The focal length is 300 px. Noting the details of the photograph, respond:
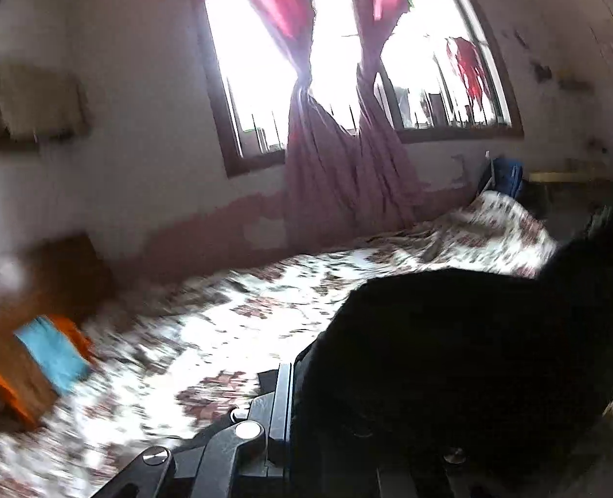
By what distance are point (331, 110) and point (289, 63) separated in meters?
0.338

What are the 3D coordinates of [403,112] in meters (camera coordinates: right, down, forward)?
(0.512, -0.748, 1.443)

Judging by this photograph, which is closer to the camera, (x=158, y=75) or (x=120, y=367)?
(x=120, y=367)

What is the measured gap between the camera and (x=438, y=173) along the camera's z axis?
145.5 cm

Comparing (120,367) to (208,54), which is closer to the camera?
(120,367)

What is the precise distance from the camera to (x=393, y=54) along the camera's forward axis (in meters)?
1.375

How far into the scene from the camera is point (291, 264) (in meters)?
1.183

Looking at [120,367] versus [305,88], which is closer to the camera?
[120,367]

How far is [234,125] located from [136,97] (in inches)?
23.22

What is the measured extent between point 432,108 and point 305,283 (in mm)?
1214

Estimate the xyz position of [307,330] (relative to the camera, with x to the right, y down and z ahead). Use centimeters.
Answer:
(0.3, 19.9, 71.8)

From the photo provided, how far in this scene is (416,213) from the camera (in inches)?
56.96

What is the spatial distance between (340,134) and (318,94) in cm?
27.2

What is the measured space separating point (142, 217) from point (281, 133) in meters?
0.827

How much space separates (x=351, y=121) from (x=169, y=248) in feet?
3.688

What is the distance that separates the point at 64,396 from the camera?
0.602 metres

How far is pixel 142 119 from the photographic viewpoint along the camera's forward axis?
4.267 ft

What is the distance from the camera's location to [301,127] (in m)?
1.360

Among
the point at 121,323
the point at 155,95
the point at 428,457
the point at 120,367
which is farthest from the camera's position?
the point at 155,95

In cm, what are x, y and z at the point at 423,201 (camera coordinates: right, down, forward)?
(58.8, -25.5, 143.9)

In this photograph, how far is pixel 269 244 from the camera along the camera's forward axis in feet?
4.863

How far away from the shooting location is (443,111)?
144.4 centimetres

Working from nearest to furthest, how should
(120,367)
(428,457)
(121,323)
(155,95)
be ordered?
(428,457) < (120,367) < (121,323) < (155,95)
